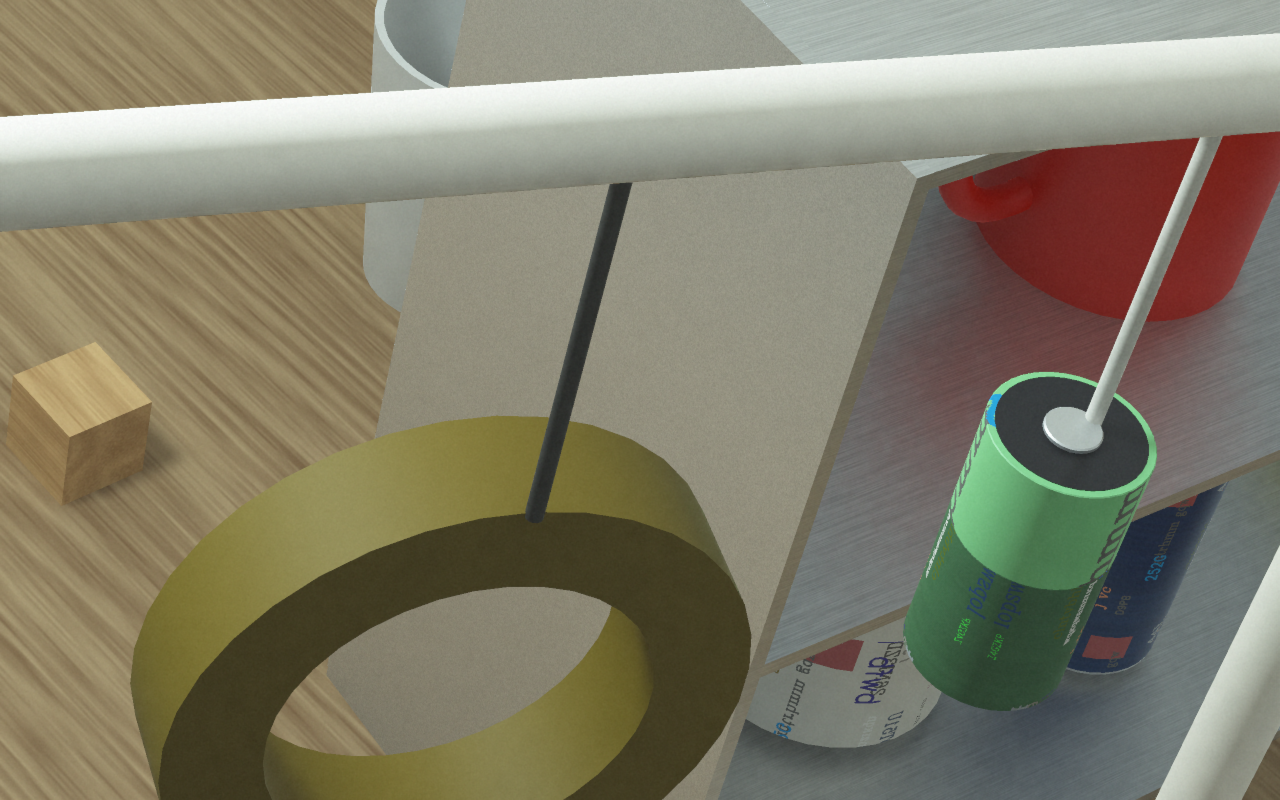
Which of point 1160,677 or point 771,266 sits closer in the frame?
point 771,266

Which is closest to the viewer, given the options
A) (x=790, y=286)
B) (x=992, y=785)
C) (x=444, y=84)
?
(x=790, y=286)

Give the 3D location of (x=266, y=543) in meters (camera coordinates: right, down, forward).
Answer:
(-0.066, 0.025, 0.585)

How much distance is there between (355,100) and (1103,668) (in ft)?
2.03

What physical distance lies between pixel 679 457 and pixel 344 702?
0.754 ft

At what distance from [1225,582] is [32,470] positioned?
1.312 feet

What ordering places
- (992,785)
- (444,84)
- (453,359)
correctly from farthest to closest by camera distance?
(444,84)
(992,785)
(453,359)

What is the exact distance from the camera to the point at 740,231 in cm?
77.4

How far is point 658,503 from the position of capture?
0.60 m

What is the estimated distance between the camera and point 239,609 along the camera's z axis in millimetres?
582

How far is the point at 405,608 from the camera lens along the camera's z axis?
0.59 m

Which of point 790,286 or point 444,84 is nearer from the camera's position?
point 790,286

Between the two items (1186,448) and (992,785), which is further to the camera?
(992,785)

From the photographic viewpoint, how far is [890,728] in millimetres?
1028

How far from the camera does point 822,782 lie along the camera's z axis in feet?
3.36

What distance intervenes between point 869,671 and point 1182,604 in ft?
0.52

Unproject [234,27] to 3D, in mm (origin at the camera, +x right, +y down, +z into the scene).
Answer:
(-151, -139, 1238)

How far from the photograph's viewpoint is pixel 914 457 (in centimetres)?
89.4

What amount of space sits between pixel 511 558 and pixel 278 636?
43 mm

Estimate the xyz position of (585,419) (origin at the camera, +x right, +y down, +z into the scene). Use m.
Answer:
(-0.014, 0.005, 0.854)

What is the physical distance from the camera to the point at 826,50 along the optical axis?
2.433ft

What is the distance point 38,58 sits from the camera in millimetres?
1202

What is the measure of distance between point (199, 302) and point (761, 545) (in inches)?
14.80
